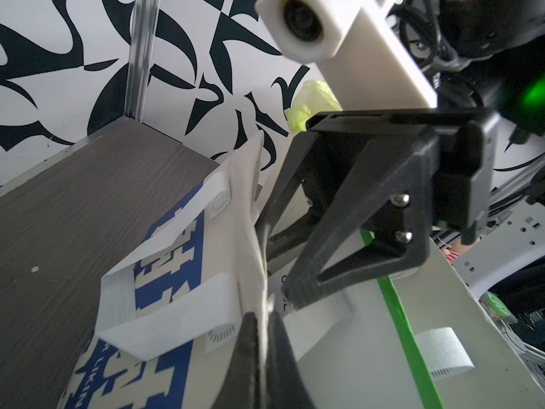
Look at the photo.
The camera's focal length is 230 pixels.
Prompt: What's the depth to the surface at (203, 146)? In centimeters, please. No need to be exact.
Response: 66

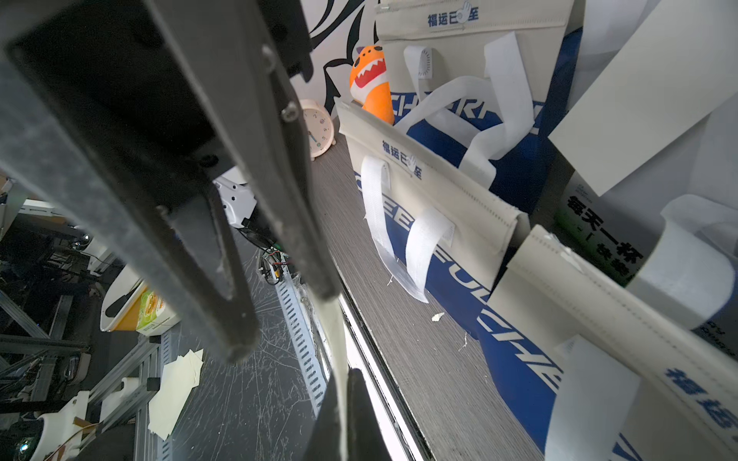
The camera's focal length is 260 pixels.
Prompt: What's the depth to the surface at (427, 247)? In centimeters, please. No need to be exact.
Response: 19

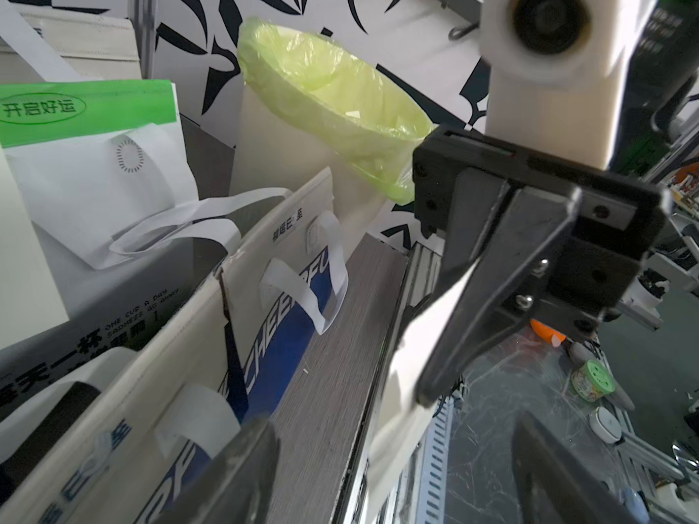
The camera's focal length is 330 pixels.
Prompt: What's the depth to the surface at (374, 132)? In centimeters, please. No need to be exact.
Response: 37

